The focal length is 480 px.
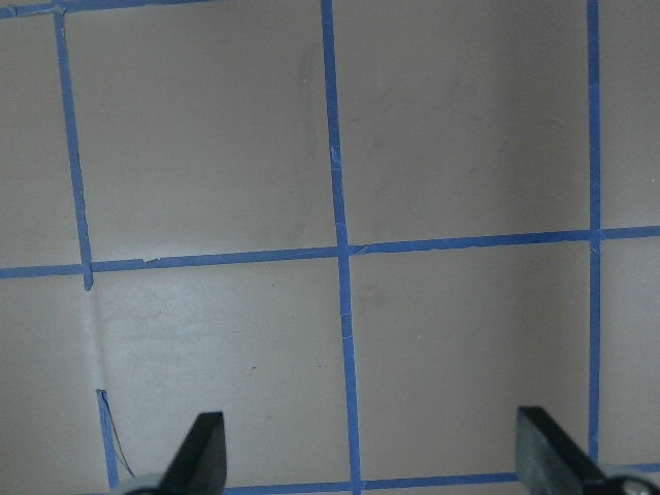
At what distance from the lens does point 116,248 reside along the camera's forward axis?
1.506 ft

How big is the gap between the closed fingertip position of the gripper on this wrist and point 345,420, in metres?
0.336

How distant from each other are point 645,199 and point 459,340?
218mm

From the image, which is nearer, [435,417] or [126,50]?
[126,50]

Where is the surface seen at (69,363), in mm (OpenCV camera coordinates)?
(-260, 115, 473)

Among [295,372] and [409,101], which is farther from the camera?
[295,372]

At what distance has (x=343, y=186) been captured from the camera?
1.474 ft

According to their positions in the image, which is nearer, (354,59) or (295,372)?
(354,59)

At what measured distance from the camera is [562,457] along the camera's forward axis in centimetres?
11.5

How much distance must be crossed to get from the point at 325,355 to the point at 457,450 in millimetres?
164

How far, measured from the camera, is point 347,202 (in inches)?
17.76

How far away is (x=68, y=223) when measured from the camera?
0.457 metres

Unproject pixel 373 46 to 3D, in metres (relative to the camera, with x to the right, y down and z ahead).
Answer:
(0.038, -0.182, 0.434)

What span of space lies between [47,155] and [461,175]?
38.8 centimetres

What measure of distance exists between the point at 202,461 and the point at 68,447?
456 millimetres

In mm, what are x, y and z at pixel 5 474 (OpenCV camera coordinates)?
(-336, 234, 488)

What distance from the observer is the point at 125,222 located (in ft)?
1.496

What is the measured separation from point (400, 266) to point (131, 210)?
26.1cm

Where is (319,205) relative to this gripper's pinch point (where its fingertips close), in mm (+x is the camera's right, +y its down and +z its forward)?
(-24, -97, 292)

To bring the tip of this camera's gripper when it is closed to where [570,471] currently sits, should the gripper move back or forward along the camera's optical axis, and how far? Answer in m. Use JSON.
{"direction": "back", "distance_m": 0.049}

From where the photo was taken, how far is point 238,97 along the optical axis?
0.441 m

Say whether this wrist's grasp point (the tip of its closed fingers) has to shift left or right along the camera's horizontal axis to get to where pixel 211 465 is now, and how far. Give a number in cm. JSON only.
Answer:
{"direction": "left", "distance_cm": 4.4}

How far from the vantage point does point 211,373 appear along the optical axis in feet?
1.551

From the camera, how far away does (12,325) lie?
46.9 centimetres

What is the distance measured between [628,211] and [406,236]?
209mm
